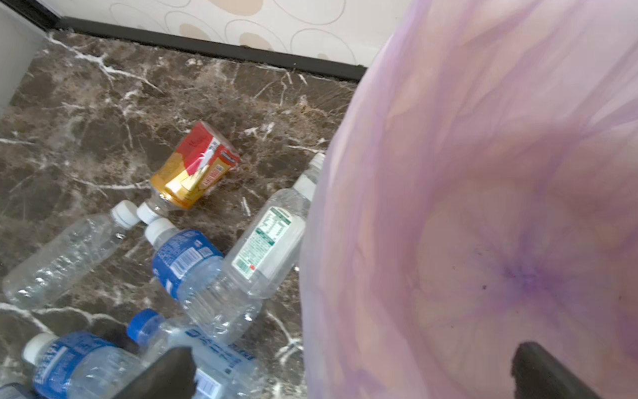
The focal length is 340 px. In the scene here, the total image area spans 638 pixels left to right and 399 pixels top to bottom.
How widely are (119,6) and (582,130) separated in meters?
0.657

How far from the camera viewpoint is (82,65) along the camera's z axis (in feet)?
1.925

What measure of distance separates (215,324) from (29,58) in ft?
2.098

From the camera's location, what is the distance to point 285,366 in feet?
1.304

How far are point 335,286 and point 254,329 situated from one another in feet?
1.129

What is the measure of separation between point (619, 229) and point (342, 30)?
37.0 cm

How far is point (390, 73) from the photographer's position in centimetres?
11.2

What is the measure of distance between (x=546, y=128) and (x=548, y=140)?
0.065 feet

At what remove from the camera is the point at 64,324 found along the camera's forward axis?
489 mm

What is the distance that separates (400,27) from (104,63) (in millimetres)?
615

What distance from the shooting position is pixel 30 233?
537 mm

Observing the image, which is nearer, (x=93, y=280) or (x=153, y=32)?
(x=93, y=280)

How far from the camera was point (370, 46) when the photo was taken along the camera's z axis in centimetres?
43.7

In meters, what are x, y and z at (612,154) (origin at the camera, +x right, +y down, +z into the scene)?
(0.234, -0.034, 0.241)

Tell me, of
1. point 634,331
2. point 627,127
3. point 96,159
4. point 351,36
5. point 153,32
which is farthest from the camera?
point 153,32

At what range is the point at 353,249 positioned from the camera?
0.107 m

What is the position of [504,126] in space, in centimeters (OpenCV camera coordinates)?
(15.2, -5.6, 25.4)

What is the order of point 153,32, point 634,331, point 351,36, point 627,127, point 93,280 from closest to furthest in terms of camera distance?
point 627,127 → point 634,331 → point 351,36 → point 93,280 → point 153,32

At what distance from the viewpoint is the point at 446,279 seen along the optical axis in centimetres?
36.5

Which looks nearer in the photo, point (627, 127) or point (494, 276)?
point (627, 127)

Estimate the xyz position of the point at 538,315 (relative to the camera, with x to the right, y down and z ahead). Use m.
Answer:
(0.228, 0.111, 0.334)

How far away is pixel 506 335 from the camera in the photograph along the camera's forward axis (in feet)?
1.108

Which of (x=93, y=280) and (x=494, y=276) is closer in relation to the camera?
(x=494, y=276)
